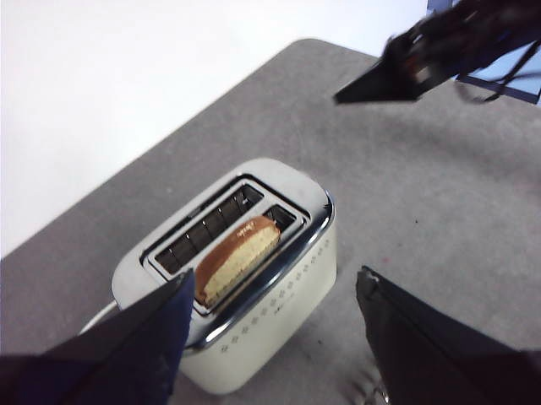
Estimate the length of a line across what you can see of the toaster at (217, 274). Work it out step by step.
True span ~ 22.2 cm
Edge pixels: (161, 224), (289, 338)
Span in the image = sqrt((289 - 161)**2 + (338 - 224)**2) = 171 px
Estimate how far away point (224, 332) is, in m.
0.370
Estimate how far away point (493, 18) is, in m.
0.327
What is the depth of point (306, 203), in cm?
44.9
